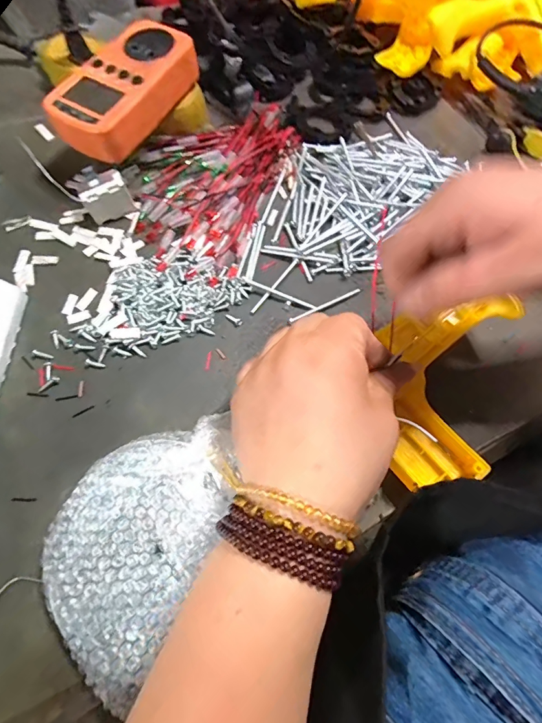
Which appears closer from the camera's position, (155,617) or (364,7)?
(155,617)

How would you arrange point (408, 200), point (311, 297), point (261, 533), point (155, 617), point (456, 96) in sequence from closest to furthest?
point (261, 533) → point (155, 617) → point (311, 297) → point (408, 200) → point (456, 96)

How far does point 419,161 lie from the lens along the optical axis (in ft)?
1.231

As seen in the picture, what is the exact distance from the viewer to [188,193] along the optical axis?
13.76 inches

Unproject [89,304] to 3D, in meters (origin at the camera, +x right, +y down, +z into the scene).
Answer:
(-0.139, -0.044, 0.312)

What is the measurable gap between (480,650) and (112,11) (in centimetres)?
65.8

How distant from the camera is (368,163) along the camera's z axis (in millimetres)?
372

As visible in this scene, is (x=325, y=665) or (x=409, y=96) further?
(x=409, y=96)

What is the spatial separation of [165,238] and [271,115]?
6.88 inches

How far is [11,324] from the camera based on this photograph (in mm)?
295

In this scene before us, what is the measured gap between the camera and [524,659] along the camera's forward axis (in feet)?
0.483

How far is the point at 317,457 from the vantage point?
170 mm

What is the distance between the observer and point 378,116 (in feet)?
1.376

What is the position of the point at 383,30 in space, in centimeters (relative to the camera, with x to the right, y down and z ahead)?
(13.1, -38.5, 47.3)

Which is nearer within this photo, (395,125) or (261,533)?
(261,533)

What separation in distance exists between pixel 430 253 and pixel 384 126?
0.980ft

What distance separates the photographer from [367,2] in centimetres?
45.7

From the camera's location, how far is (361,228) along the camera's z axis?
338 millimetres

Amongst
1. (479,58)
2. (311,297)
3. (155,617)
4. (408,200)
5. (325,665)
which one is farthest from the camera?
(479,58)

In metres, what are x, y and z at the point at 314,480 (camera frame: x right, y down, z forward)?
(0.018, 0.049, 0.168)

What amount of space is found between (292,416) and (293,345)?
0.113 feet

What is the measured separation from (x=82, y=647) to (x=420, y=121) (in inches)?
20.28

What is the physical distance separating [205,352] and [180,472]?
0.327 ft
